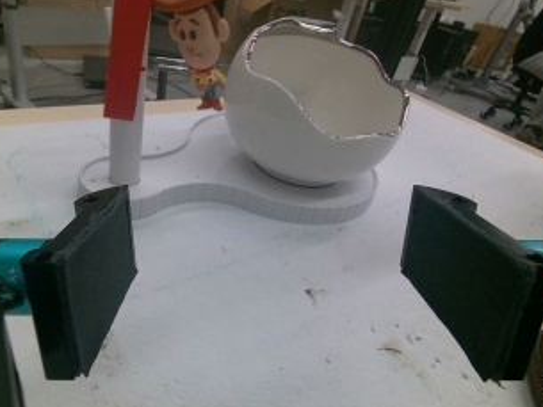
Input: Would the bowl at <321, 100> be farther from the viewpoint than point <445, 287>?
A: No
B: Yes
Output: B
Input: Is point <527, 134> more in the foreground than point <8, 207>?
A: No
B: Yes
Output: A
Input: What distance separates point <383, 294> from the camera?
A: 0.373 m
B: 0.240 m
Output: B
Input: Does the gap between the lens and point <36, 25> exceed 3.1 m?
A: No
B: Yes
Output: A
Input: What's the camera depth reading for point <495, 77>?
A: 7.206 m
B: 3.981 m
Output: B
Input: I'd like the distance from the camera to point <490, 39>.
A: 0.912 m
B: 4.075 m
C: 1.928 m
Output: B
